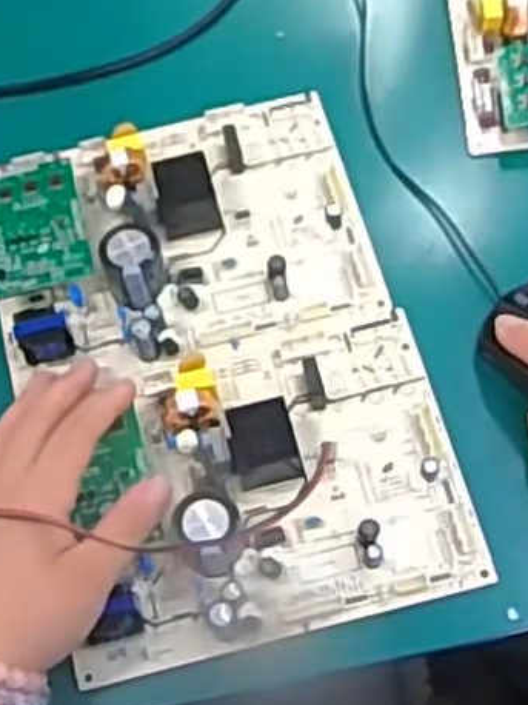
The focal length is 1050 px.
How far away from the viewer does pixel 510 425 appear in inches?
19.17

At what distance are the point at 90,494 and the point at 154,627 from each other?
0.066 m

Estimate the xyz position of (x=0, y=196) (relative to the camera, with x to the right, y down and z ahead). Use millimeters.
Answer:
(-134, -78, 549)

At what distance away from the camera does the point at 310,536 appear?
466mm

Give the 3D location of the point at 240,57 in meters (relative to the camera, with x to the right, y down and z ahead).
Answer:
(-0.013, -0.164, 0.622)

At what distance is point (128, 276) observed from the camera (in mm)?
505

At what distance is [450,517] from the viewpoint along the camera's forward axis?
0.463 meters

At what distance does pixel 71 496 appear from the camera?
0.438 meters

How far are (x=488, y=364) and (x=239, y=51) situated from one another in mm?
243

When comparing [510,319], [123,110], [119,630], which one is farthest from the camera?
[123,110]

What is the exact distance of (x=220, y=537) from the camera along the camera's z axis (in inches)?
17.22

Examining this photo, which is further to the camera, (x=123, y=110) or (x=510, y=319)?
(x=123, y=110)

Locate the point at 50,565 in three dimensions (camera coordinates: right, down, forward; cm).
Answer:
(-8.8, 8.7, 42.1)

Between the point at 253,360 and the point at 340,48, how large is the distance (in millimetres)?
202

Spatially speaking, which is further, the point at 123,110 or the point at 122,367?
the point at 123,110

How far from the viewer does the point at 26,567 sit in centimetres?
41.9

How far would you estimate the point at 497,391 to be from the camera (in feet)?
1.627

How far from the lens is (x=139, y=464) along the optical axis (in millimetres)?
474

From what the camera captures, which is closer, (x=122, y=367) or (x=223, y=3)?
(x=122, y=367)

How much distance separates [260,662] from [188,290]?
18.6 centimetres

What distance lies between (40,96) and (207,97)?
0.095 metres

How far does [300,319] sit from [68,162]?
6.01 inches

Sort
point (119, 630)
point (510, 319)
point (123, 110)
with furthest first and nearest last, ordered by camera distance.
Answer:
1. point (123, 110)
2. point (510, 319)
3. point (119, 630)
